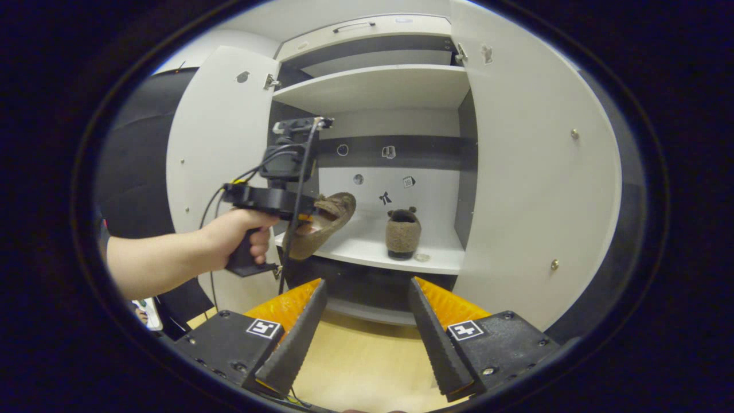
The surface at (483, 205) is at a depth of 25.9 centimeters.
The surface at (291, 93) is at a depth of 35.0 centimeters.
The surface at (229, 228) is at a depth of 15.0 centimeters.
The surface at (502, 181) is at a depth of 19.3 centimeters.
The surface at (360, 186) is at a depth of 61.4 centimeters.
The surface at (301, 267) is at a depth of 55.0 centimeters.
